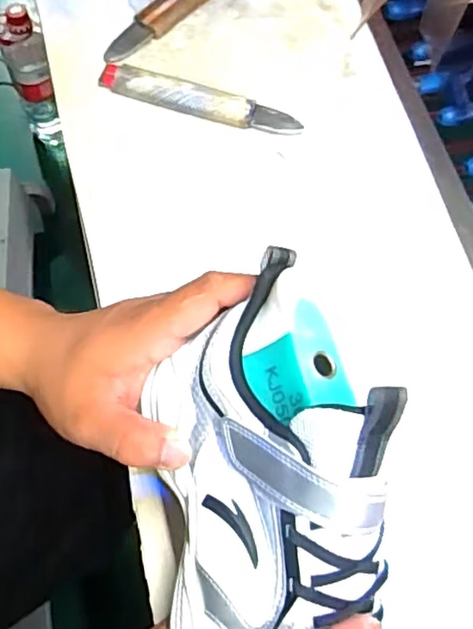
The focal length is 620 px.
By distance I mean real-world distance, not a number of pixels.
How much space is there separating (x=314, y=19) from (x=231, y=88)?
0.116m

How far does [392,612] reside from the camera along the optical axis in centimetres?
38.9

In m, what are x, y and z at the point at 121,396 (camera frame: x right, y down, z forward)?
(-0.061, 0.044, 0.328)

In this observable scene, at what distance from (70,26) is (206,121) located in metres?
0.161

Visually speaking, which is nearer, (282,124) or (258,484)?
(258,484)

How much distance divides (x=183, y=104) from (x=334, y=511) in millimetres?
355

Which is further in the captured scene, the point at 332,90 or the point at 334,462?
the point at 332,90

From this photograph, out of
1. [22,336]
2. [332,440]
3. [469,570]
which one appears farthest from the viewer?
[469,570]

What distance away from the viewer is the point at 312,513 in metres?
0.266

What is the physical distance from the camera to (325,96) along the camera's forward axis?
510 mm

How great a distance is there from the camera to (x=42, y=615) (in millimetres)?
868

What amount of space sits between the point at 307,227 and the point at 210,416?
0.224 meters

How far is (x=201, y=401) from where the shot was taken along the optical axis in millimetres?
311

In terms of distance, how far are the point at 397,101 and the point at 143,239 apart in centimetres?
24.1

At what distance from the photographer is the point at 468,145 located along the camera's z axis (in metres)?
0.570

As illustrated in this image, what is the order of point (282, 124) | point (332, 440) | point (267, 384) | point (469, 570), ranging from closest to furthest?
point (332, 440)
point (267, 384)
point (469, 570)
point (282, 124)

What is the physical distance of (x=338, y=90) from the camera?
51.7 centimetres

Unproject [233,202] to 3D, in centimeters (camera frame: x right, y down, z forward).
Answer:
(-0.3, -8.9, 49.7)

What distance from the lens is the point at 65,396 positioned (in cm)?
32.4

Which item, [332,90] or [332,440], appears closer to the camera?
[332,440]

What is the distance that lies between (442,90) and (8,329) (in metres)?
0.459

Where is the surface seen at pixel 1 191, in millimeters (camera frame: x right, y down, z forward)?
(-431, -225, 1145)

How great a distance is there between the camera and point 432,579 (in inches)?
15.39
